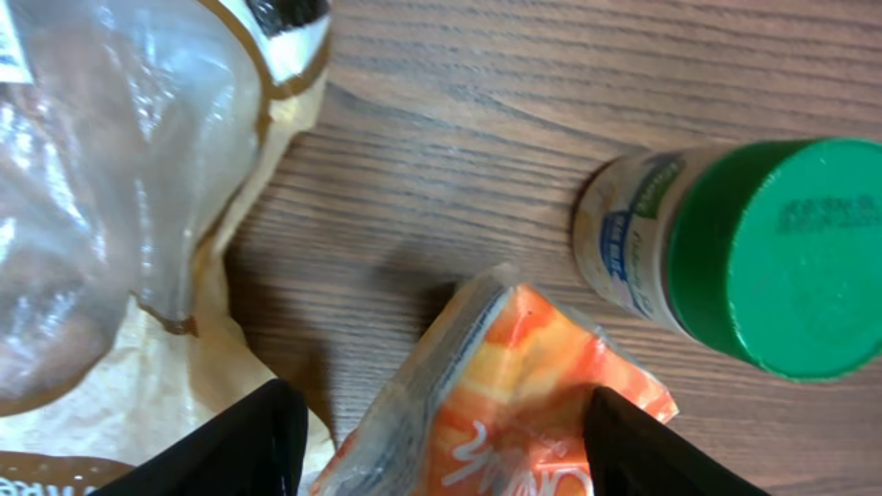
[INFO] depth of the jar (centimeters): 11.3
[INFO] lateral correction for the jar: right
[INFO] Image up/down needed from the tool axis for the jar: up
